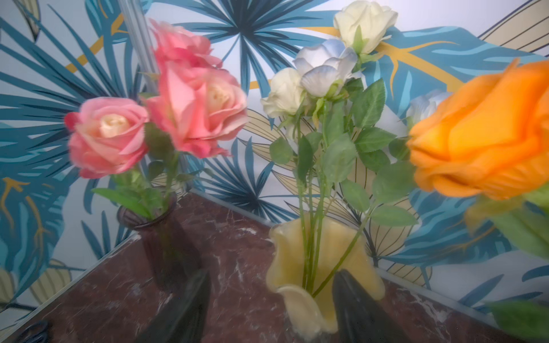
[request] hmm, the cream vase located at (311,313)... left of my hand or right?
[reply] Relative to the gripper, the cream vase located at (311,313) is on the right.
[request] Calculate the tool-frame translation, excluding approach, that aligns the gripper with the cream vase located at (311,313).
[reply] Aligning the claw with the cream vase located at (311,313) in the end effector's frame takes 4.6 centimetres to the right and 14.5 centimetres down.
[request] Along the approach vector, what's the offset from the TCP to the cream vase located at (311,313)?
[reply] The approach depth from the fingertips to the cream vase located at (311,313) is about 6.4 centimetres.
